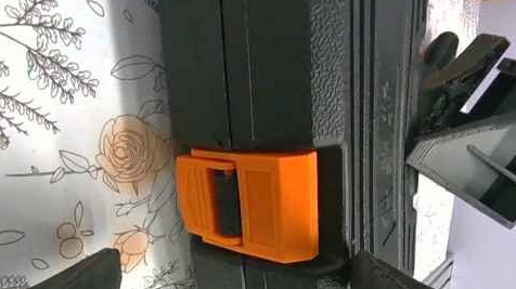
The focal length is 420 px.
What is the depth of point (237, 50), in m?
0.135
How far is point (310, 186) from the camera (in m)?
0.137
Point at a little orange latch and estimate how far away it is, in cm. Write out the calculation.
Position in the image: (248, 202)
Edges: (246, 254), (248, 153)
Apparent span = sqrt((248 - 246)^2 + (254 - 153)^2) = 101 px
Physical span ≈ 3.6 cm
Distance = focal length * physical span / apparent span = 420 * 3.6 / 101 = 15.0 cm
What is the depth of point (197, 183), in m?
0.153
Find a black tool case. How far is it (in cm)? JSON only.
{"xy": [292, 37], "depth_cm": 12.7}
